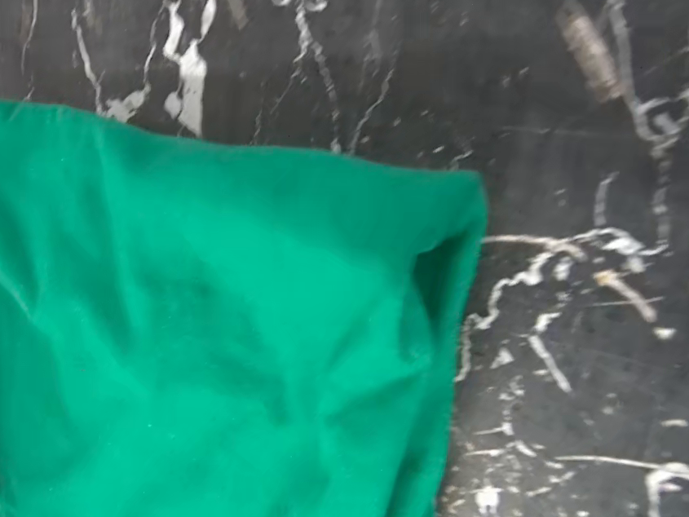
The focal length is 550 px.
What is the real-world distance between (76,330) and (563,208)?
0.172 meters

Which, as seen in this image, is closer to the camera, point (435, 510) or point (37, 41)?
point (435, 510)

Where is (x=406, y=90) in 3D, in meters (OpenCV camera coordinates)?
(0.018, -0.050, 0.183)

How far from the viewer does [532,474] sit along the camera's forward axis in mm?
178

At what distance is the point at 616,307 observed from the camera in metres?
0.170

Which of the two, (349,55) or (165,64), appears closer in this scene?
(349,55)

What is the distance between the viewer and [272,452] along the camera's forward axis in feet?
0.635

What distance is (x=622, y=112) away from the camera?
0.167 metres

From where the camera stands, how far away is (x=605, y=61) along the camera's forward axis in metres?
0.167

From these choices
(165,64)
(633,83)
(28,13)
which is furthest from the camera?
(28,13)

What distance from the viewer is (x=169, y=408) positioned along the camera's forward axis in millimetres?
198

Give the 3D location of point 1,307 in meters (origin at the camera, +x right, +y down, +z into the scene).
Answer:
(-0.145, 0.019, 0.209)

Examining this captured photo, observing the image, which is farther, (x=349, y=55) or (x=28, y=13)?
(x=28, y=13)

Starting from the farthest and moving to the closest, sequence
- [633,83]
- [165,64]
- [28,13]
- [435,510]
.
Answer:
1. [28,13]
2. [165,64]
3. [435,510]
4. [633,83]

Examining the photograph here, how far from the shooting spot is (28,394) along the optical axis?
8.28 inches

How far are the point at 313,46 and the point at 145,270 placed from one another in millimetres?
94

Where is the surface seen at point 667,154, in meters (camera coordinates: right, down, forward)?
(0.083, -0.025, 0.165)

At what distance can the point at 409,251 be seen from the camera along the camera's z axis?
16.8cm

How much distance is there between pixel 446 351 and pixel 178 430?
102 millimetres

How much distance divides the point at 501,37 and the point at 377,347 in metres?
0.094

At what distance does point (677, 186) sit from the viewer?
0.164m

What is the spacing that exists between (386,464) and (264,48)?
0.140 m

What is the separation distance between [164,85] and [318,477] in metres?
0.150
